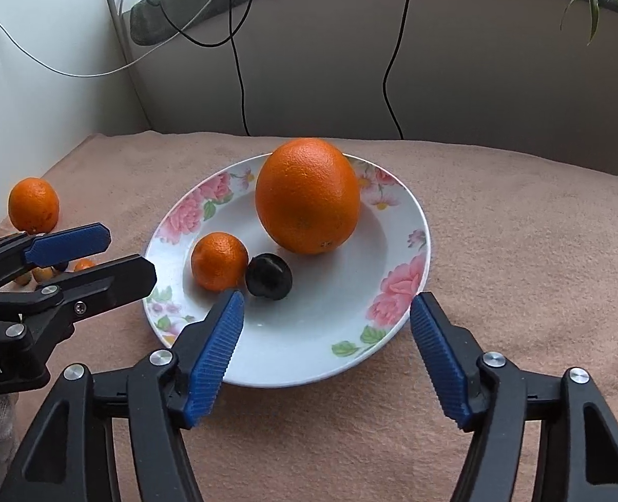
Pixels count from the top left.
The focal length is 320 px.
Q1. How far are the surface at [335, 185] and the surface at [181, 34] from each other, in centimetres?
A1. 43.4 centimetres.

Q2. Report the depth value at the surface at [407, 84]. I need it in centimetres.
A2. 35.4 centimetres.

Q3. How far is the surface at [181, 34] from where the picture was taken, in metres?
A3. 0.388 metres.

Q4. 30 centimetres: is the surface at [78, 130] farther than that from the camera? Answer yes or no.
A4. Yes.

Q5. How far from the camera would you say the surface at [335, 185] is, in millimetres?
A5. 173 millimetres.

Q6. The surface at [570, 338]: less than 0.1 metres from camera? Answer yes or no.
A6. No.

